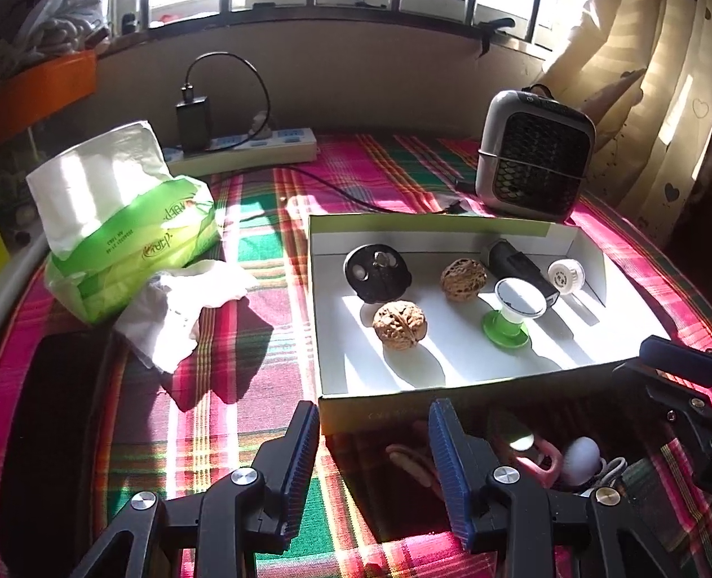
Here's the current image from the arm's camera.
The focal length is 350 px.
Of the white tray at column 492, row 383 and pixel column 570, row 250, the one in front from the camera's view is the white tray at column 492, row 383.
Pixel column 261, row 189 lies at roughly 0.347 meters from the camera.
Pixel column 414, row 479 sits 0.142 meters from the camera.
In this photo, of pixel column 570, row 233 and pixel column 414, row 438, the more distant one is pixel column 570, row 233.
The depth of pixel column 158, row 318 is 0.193 meters.
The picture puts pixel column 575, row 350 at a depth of 0.202 meters.
